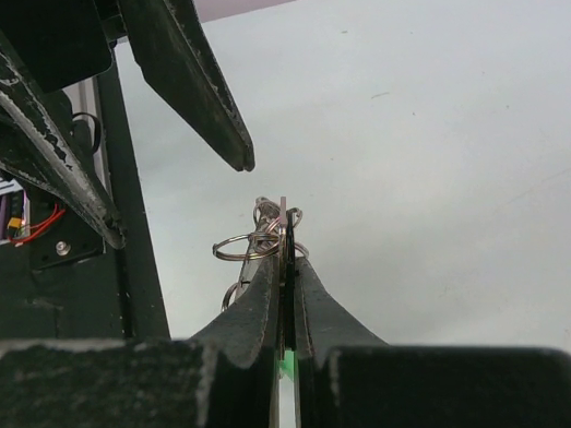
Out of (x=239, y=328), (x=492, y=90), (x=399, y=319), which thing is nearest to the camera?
(x=239, y=328)

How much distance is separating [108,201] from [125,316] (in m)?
0.314

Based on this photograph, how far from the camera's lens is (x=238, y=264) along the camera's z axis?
421 mm

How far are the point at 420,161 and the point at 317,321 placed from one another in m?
0.423

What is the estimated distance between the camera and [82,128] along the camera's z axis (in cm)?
52.9

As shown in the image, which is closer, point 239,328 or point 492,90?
point 239,328

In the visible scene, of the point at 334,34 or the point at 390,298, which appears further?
the point at 334,34

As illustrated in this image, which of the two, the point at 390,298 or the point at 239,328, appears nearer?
the point at 239,328

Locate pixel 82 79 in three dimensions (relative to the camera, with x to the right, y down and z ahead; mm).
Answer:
(-81, -54, 170)

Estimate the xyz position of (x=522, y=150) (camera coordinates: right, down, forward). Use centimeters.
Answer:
(26.8, -7.2, 47.7)

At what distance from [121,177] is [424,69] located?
40.5 cm

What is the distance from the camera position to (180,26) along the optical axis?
0.127m

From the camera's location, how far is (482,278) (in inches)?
15.66

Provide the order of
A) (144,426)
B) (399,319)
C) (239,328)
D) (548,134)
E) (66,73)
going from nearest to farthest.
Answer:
(144,426) → (239,328) → (66,73) → (399,319) → (548,134)

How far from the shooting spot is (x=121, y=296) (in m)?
0.409

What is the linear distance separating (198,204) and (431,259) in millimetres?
248

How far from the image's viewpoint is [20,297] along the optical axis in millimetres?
410

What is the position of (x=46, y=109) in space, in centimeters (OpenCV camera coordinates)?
(-6.2, -2.7, 11.1)

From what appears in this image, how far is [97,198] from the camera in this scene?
114 mm

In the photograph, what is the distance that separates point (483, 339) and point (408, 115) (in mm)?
274

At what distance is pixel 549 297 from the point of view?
0.384m

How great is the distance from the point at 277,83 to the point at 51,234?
1.061 feet

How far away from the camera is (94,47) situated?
0.542 feet
